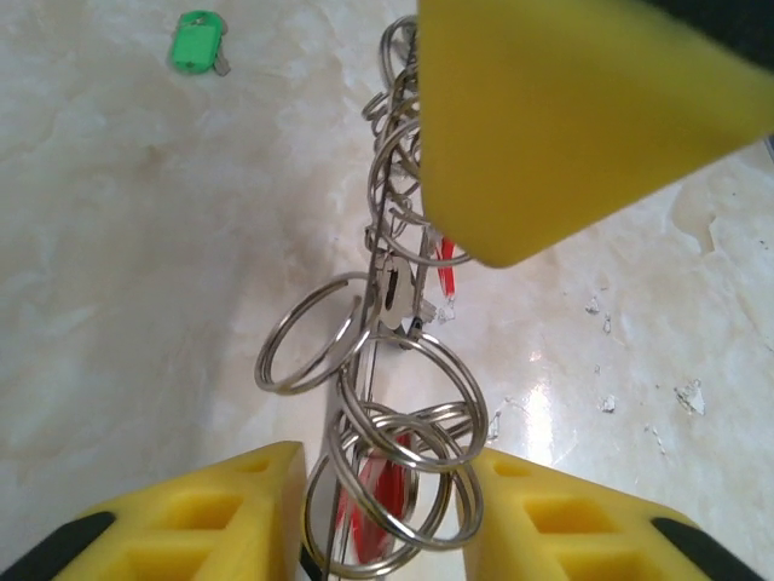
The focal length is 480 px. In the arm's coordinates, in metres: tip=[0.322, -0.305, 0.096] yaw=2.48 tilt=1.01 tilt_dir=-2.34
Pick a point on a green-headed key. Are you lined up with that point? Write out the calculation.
Green-headed key: pixel (197, 47)
Going straight down, the gripper lands at: (342, 515)
Offset right in the image ≈ -0.089 m
Offset up in the image ≈ 0.223 m
Image right, in the arm's axes = (cos(yaw), sin(yaw)) = (cos(2.48), sin(2.48)) = (-0.789, 0.614)
Image up, in the arm's axes = (-sin(yaw), cos(yaw)) = (-0.614, -0.789)
Move = offset right · image right + offset up · image up = -0.089 · (-0.789, 0.614) + 0.223 · (-0.614, -0.789) = (-0.067, -0.231) m
New position = tip + move = (0.322, -0.305) + (-0.067, -0.231) = (0.255, -0.536) m
Distance to move = √((-0.067)² + (-0.231)²) = 0.241 m
Lined up (within 0.02 m)? 0.241 ≥ 0.02, so no
